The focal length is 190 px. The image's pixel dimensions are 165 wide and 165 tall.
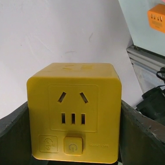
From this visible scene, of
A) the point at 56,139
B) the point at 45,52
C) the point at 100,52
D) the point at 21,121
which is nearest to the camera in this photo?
the point at 21,121

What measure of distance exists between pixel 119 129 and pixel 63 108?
1.62 inches

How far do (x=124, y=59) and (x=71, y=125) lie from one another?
0.72 m

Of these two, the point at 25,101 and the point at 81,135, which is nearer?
the point at 81,135

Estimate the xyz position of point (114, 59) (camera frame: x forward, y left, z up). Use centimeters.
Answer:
(79.0, -13.1, 9.4)

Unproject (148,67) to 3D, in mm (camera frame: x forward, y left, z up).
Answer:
(688, -238, 56)

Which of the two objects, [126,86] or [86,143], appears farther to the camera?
[126,86]

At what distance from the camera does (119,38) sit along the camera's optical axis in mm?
759

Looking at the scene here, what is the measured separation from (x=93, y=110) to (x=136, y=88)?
0.81 m

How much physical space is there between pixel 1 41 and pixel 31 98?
1.894ft

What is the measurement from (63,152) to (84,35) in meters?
0.63

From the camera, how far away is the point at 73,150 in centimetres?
12.2

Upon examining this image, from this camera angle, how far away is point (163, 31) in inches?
17.09

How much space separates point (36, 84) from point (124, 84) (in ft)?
2.53

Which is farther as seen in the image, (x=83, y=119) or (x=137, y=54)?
(x=137, y=54)

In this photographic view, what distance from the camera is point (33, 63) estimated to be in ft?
2.25

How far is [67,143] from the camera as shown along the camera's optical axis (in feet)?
0.40

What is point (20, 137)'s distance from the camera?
9.8cm

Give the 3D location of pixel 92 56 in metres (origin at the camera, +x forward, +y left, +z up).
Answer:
(0.753, -0.040, 0.104)

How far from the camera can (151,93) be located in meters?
0.50

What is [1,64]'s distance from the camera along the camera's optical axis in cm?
65.0

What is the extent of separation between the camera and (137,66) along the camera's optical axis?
768 millimetres

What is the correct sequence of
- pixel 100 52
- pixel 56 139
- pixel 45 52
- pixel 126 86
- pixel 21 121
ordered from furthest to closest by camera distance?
pixel 126 86 → pixel 100 52 → pixel 45 52 → pixel 56 139 → pixel 21 121
